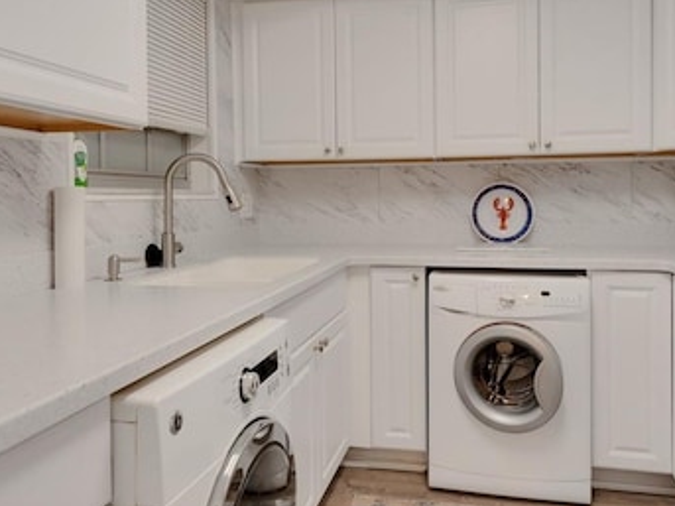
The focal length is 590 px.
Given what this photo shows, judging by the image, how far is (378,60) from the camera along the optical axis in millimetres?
2698

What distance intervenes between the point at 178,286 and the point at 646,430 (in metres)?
1.85

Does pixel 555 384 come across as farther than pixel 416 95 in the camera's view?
No

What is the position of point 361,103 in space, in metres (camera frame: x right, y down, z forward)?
(0.12, -0.72, 2.74)

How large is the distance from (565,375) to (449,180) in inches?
45.0

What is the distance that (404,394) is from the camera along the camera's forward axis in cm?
252

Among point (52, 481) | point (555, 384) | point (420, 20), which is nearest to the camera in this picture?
point (52, 481)

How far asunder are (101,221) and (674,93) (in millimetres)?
2269

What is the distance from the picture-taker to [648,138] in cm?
245

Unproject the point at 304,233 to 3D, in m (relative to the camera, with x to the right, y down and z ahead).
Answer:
(-0.17, -0.12, 3.17)

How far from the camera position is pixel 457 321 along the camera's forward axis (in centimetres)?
236

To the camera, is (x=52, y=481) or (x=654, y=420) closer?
(x=52, y=481)

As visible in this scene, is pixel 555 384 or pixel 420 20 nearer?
pixel 555 384

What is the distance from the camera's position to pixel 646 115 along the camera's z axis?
8.01 feet

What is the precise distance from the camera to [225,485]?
113 centimetres

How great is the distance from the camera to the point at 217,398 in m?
1.12

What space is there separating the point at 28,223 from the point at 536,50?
2113 mm

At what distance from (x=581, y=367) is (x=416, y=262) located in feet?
2.46

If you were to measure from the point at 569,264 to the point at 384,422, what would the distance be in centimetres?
101

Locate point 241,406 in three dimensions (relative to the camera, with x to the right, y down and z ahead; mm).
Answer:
(-189, 303, 1226)

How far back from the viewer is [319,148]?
2.81m

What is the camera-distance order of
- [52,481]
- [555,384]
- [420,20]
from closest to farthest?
1. [52,481]
2. [555,384]
3. [420,20]

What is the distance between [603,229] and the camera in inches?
111
